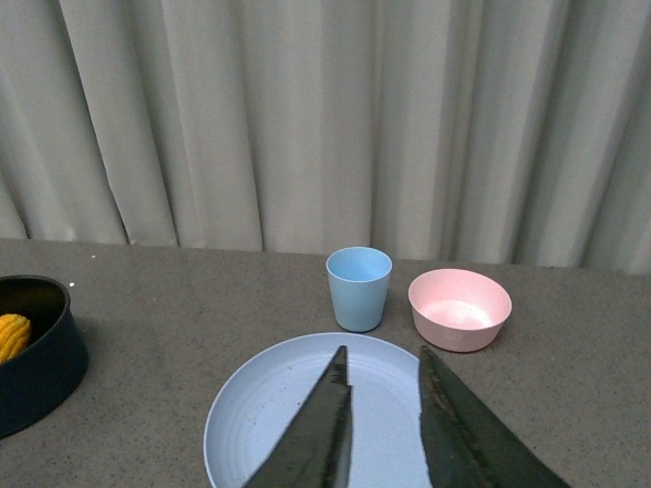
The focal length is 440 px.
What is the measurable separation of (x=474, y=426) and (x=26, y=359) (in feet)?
1.480

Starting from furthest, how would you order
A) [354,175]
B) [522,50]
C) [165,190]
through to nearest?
[165,190]
[354,175]
[522,50]

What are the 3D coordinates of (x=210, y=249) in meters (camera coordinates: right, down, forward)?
(-0.186, 0.010, 0.722)

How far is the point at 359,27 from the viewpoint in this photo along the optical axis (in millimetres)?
540

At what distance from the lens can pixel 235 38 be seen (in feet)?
1.839

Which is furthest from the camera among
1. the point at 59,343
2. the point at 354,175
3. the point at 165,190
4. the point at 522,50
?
the point at 165,190

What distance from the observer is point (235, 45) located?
0.564 m

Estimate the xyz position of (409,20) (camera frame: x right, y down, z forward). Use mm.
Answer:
(102, -271, 538)

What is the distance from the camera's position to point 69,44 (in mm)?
600

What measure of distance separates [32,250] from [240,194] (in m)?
0.377

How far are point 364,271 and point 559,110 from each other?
0.343 metres

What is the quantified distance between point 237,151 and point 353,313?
0.286 m

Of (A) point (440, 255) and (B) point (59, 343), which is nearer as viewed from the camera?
(B) point (59, 343)

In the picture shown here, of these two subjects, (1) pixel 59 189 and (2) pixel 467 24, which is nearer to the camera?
(2) pixel 467 24

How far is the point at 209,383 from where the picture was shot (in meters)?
0.471

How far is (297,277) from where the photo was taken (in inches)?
25.32

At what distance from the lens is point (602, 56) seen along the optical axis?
0.528 m

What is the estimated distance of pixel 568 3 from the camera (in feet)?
1.692

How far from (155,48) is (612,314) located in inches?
27.12

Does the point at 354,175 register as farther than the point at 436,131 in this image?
Yes

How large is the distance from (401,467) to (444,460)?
1.078ft

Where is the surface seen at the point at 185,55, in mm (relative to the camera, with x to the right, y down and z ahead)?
(-174, -234, 558)

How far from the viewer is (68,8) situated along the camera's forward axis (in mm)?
542
